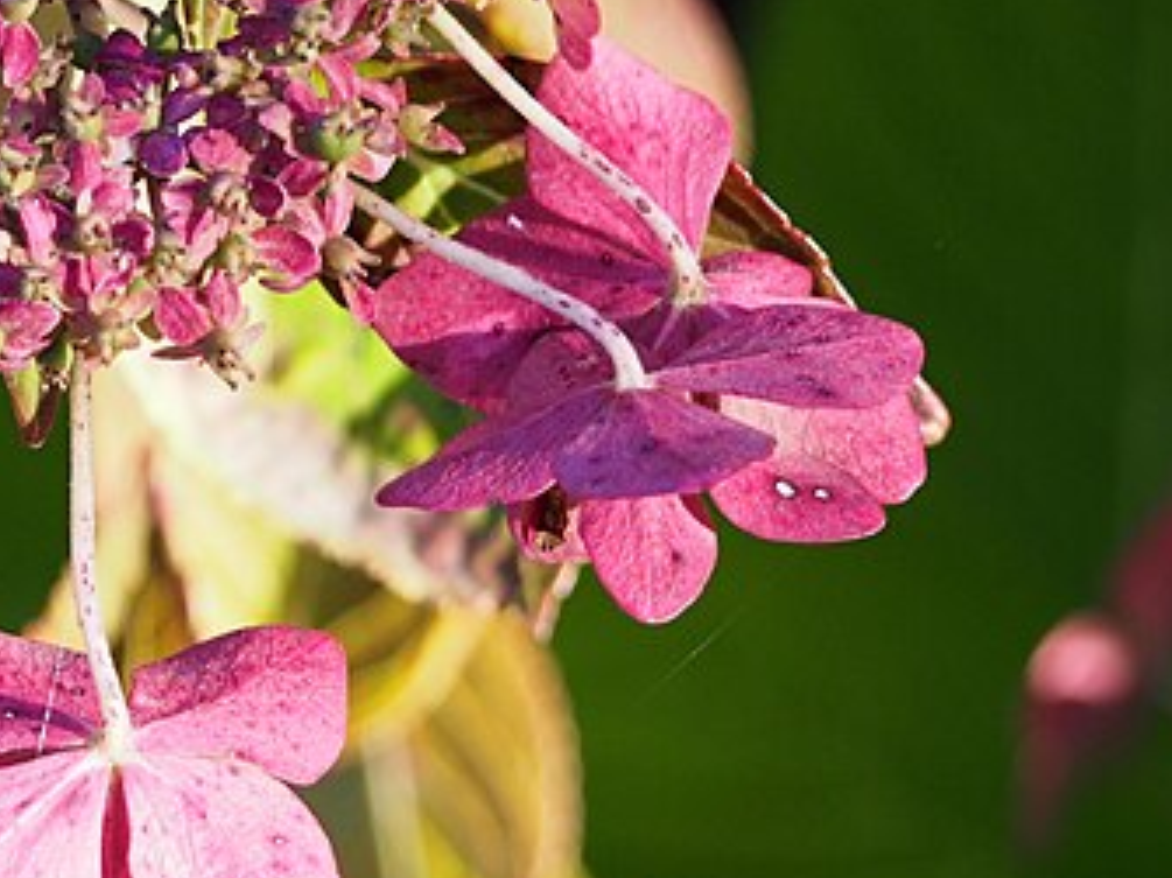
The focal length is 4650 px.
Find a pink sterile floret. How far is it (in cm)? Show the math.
Pixel: (708, 365)
Edges: (498, 211), (841, 540)
Size in the image = √((841 − 498)² + (540 − 211)²) = 475 px
Actual size ≈ 2.5 cm
Distance from the camera = focal length × actual size ÷ size in the image = 4650 × 2.5 ÷ 475 = 24.5 cm
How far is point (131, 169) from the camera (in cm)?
23.9
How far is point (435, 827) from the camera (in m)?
0.351
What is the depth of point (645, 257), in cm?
25.0
